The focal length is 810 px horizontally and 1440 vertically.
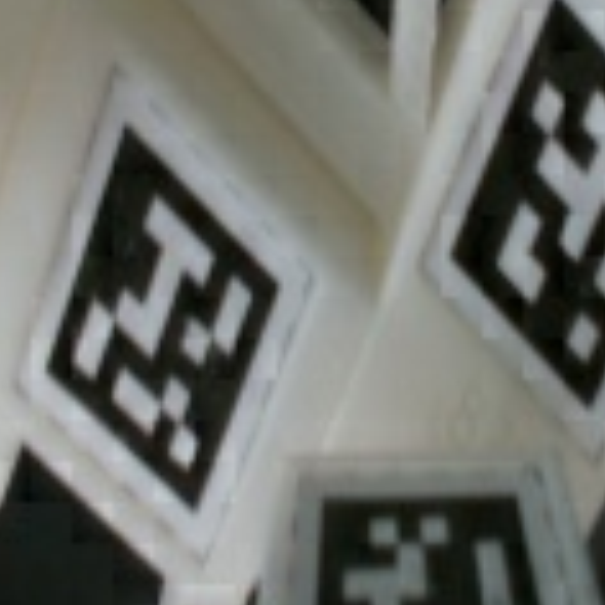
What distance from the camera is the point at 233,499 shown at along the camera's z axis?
0.324 feet

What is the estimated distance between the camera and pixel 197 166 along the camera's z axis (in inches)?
3.58

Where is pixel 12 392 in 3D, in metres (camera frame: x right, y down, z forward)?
(-0.034, 0.006, 0.099)

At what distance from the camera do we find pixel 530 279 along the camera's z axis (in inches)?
3.55

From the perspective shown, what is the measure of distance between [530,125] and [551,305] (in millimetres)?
12

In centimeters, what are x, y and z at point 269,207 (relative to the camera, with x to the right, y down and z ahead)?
(-0.4, -0.6, 9.1)

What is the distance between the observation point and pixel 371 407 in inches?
3.75

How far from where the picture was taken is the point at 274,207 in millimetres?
91

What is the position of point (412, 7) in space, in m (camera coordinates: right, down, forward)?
(0.013, -0.020, 0.094)

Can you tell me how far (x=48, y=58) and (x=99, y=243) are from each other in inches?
0.50

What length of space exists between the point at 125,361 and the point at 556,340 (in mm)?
50

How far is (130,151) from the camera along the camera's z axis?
0.299 feet

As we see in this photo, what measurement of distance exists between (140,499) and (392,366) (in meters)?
0.032

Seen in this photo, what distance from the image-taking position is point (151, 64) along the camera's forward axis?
90mm

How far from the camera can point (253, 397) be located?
0.314 ft

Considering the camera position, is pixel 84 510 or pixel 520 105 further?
pixel 84 510

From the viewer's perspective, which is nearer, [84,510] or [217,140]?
[217,140]

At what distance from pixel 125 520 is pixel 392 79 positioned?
4.4 centimetres

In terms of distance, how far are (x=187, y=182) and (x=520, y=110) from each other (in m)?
0.037

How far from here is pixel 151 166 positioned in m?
0.091

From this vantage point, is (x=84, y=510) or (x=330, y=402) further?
(x=84, y=510)
